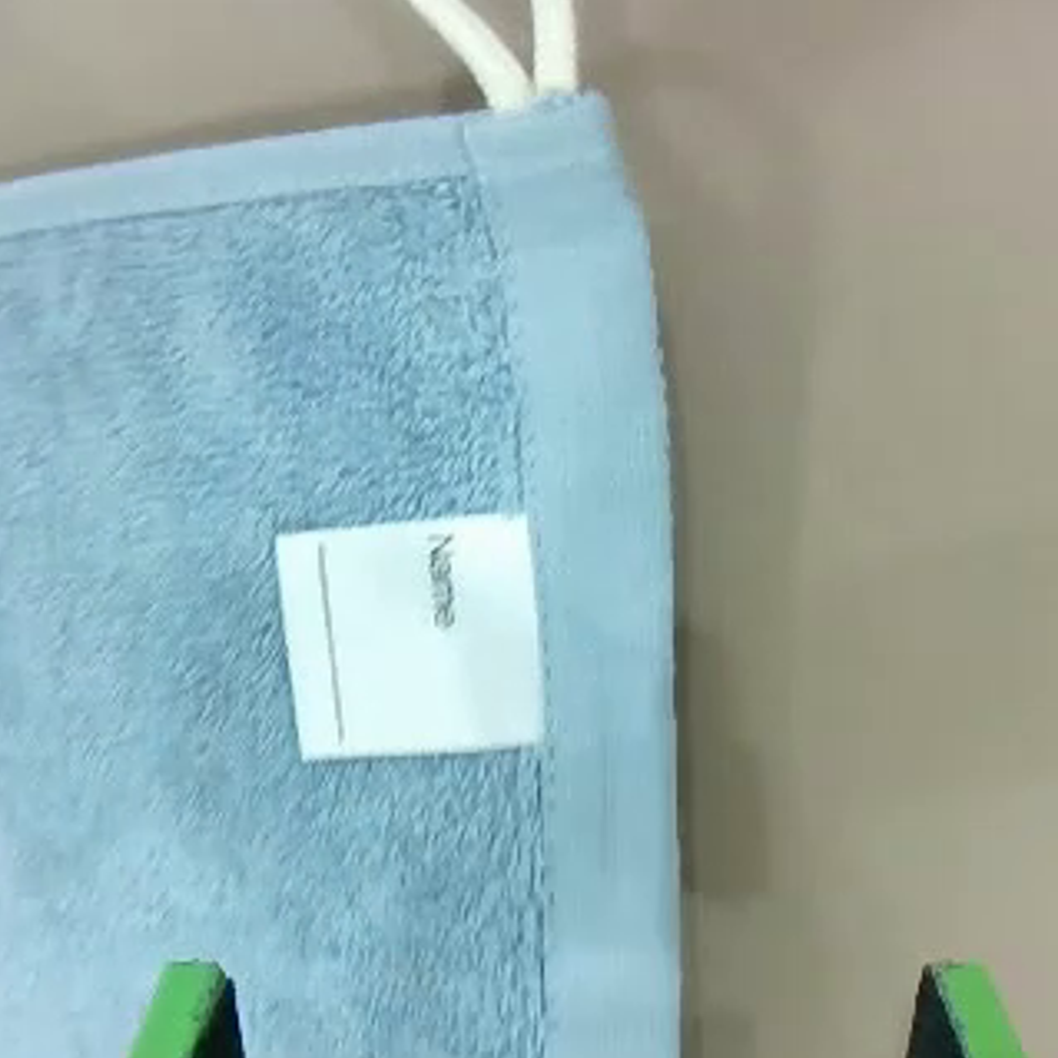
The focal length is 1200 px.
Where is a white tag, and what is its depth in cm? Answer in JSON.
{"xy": [409, 641], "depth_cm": 16.7}
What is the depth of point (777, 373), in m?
0.159
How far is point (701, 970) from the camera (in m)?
0.179
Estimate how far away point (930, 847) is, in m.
0.173
